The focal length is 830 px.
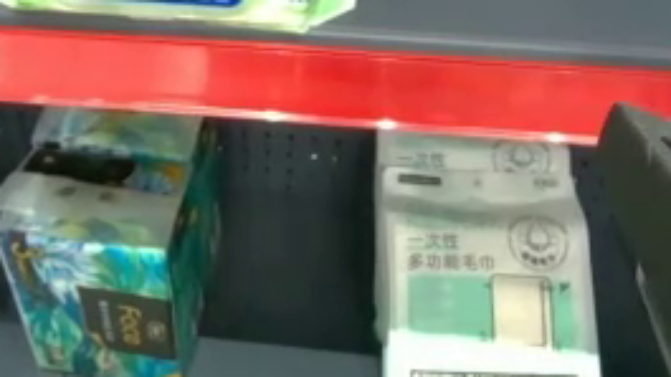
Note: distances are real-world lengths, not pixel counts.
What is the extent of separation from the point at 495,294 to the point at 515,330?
3.2cm

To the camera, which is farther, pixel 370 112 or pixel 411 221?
pixel 411 221

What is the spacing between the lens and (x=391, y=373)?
684 millimetres

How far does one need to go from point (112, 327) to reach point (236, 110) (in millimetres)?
289

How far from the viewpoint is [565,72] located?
0.42 metres

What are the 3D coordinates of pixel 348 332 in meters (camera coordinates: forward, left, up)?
(0.767, -0.011, -0.130)

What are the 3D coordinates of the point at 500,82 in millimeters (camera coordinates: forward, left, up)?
(423, -80, 52)

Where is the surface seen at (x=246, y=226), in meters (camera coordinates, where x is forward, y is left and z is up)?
(0.824, 0.087, -0.038)

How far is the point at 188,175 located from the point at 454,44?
11.11 inches

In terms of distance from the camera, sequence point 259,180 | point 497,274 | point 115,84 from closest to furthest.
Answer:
point 115,84 < point 497,274 < point 259,180

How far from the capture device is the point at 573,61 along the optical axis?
42.4cm

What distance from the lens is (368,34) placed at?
422 mm

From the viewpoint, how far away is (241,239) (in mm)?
815

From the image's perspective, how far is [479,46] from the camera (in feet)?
1.38

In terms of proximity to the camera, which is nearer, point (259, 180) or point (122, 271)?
point (122, 271)

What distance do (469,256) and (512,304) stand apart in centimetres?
5.1

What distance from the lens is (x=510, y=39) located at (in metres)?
0.43

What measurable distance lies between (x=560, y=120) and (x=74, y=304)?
0.38 meters

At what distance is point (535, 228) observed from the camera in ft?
2.42

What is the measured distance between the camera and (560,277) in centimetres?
72.2

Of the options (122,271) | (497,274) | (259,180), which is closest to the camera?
(122,271)

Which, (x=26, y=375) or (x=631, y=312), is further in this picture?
(x=631, y=312)

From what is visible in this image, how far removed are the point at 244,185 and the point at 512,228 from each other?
10.31 inches
